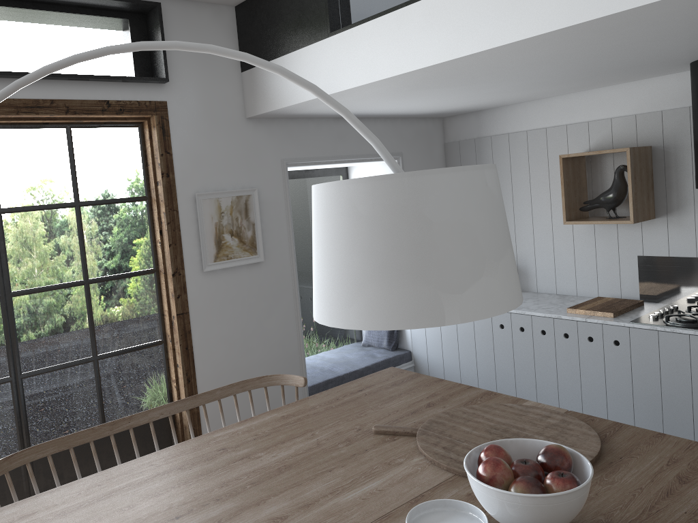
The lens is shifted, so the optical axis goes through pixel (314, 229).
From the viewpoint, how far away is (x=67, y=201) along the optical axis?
3.28 m

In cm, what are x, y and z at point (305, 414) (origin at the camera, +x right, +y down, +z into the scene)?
(-3, 76, 248)

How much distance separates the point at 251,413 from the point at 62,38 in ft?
8.11

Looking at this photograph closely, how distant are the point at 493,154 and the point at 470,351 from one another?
1.50 meters

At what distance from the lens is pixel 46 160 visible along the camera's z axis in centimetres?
321

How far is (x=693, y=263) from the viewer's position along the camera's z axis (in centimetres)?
361

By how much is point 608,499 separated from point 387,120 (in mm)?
3332

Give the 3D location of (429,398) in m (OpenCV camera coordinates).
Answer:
(0.48, 0.71, 2.52)

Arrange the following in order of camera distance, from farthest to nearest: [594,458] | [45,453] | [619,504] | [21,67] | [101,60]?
[101,60] → [21,67] → [45,453] → [594,458] → [619,504]

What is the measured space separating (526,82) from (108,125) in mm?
2362

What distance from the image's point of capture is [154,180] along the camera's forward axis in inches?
138

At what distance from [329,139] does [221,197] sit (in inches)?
38.1

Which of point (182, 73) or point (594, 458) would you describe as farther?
point (182, 73)

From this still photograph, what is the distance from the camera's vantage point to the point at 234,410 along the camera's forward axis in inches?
148

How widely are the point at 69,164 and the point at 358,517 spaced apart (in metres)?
2.46

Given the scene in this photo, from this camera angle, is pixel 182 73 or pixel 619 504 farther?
pixel 182 73

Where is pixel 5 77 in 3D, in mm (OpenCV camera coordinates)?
(-1514, -744, 2944)

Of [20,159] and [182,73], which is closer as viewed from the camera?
[20,159]

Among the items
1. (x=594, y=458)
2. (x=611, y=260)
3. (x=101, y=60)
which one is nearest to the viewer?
(x=594, y=458)

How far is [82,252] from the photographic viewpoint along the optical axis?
10.9 feet

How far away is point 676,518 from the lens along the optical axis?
1531mm

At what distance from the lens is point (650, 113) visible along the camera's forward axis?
12.2ft

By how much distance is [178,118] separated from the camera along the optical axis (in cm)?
352
